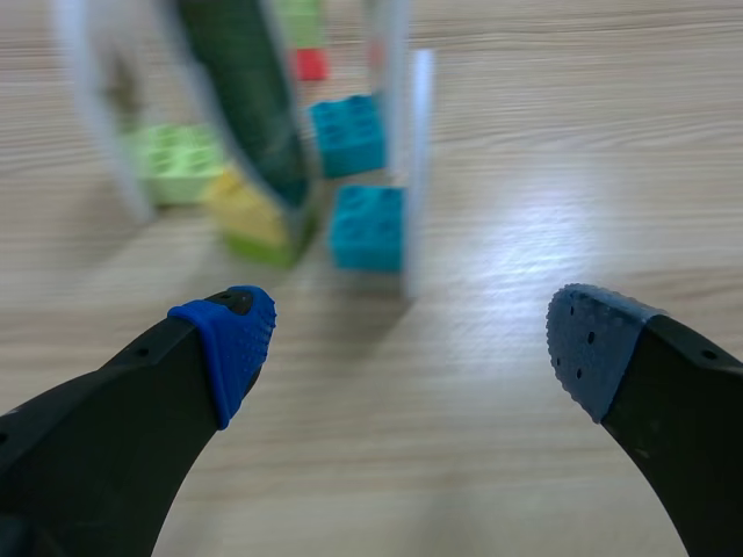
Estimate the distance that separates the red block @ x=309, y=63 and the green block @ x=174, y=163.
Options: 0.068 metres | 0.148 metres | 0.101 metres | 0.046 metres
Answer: 0.101 metres
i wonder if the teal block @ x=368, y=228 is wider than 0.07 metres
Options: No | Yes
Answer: No
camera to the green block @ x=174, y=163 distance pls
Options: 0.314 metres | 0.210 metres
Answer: 0.210 metres
